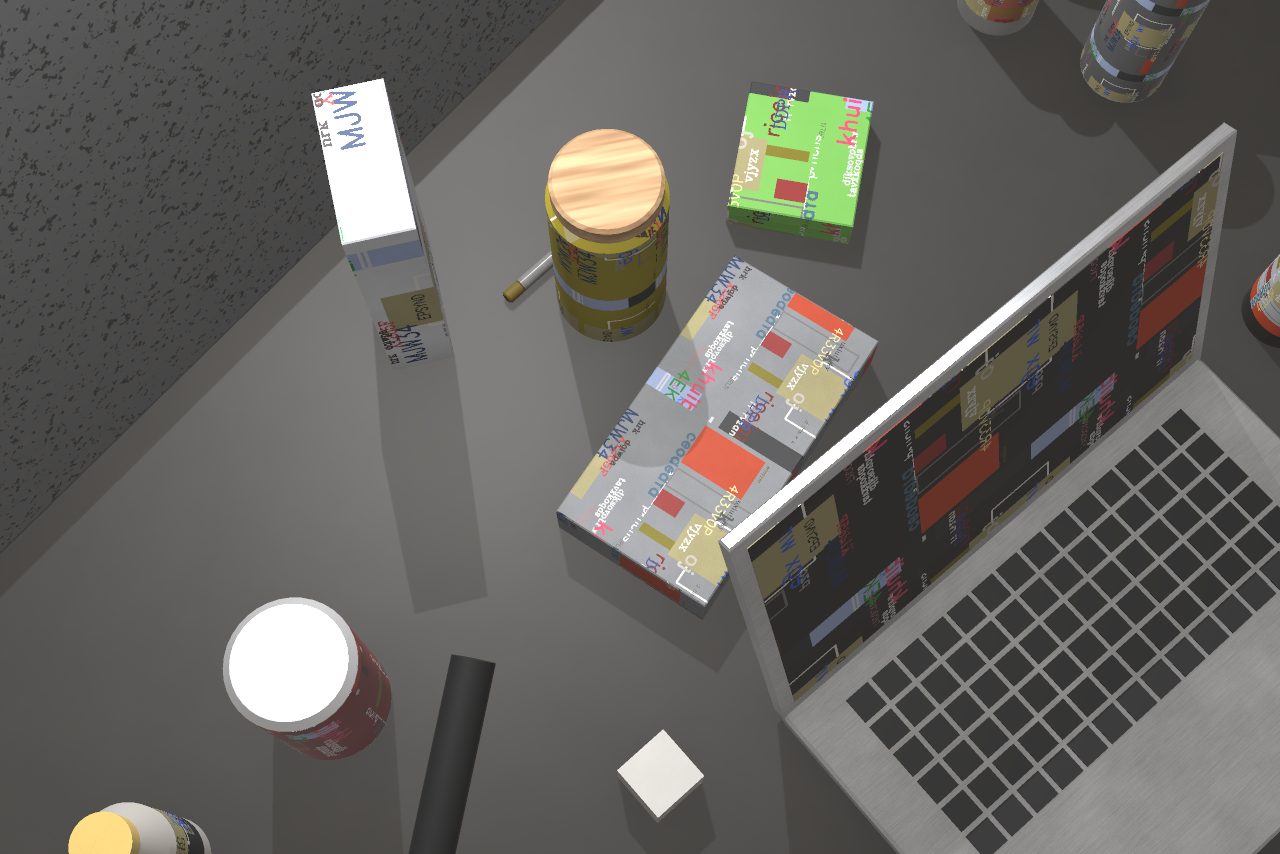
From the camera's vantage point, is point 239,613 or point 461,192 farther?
point 461,192

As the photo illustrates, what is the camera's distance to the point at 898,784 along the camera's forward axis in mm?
888

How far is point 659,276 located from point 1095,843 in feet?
1.273

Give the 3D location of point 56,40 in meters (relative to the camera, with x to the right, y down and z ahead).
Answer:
(-0.385, -0.255, 1.084)

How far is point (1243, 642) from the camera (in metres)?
0.912

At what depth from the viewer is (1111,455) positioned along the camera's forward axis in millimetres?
946

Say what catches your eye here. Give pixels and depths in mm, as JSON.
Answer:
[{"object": "can", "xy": [307, 679], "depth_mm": 795}, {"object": "jar", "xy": [608, 233], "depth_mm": 838}]

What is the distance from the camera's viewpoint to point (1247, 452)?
3.106ft

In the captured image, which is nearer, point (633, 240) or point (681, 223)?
point (633, 240)

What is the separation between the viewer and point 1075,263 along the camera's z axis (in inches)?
30.58

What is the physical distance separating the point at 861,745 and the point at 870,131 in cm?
38.2

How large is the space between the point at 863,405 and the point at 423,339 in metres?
0.260

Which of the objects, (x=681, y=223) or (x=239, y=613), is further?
(x=681, y=223)

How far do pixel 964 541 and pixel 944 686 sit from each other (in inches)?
3.17

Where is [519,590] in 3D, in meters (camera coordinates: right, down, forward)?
(-0.069, 0.093, 0.933)

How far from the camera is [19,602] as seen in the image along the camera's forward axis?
93.1cm

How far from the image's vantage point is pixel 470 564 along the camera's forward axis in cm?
93.8

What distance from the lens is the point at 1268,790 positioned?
887 millimetres
